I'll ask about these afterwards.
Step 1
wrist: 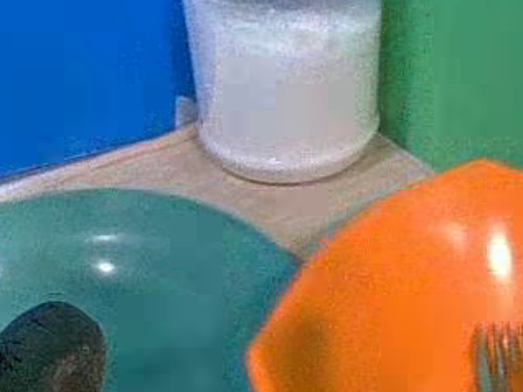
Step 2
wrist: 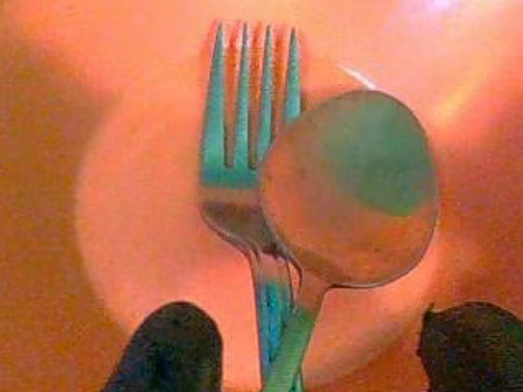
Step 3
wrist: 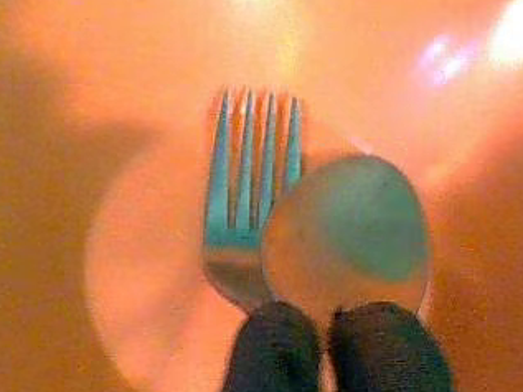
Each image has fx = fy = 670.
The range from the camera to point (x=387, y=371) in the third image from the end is 24.2 centimeters.
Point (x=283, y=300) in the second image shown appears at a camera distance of 14.2 centimeters.
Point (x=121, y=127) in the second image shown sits 15.9 centimeters from the camera.
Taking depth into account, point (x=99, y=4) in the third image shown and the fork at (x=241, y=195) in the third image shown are 5.2 centimeters apart.
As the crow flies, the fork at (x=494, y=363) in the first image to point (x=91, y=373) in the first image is 19.8 centimeters.
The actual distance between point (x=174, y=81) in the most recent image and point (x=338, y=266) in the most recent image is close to 5.8 centimeters.
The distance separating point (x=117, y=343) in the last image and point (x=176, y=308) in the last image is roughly 1.6 centimeters.
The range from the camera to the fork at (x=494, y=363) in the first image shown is 24.9 centimeters.
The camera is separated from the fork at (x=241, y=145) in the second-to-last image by 15.5 centimeters.
